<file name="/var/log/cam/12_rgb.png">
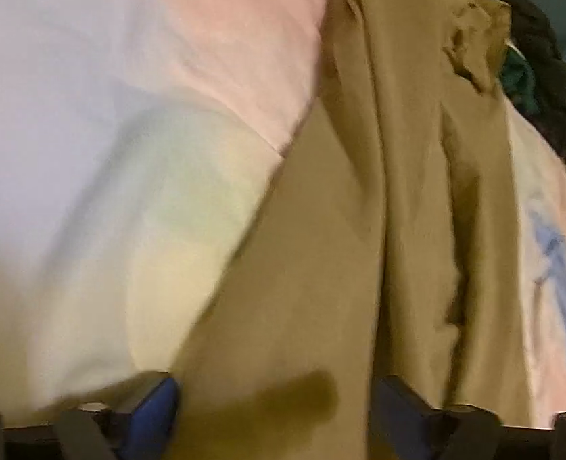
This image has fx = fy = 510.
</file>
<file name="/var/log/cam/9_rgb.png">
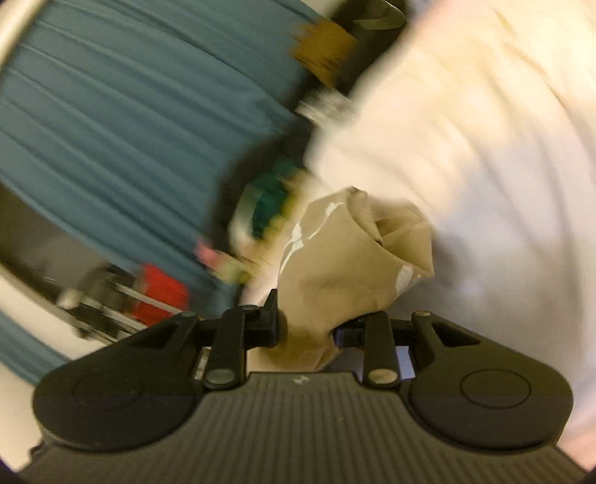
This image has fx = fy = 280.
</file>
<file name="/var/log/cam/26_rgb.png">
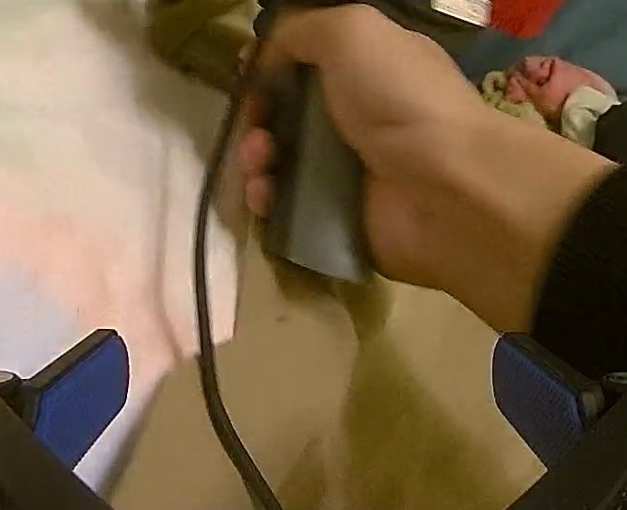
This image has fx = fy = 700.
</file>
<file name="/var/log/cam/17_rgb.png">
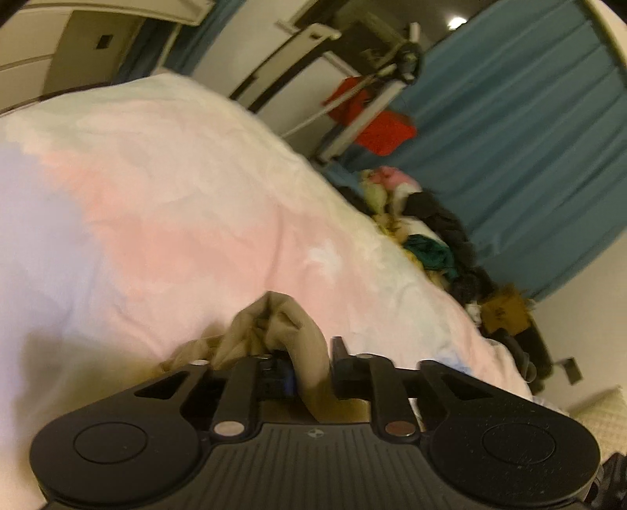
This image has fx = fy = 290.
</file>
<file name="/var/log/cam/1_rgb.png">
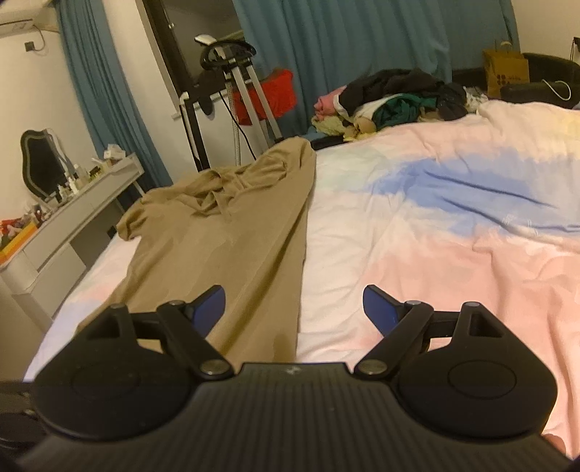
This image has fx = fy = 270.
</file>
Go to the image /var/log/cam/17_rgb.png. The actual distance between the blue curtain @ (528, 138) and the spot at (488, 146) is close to twenty-seven centimetres.
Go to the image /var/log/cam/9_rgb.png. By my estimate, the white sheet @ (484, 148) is nineteen centimetres from the camera.
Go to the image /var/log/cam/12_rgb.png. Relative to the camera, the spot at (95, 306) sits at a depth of fourteen centimetres.
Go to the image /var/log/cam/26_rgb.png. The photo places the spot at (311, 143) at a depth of twenty-seven centimetres.
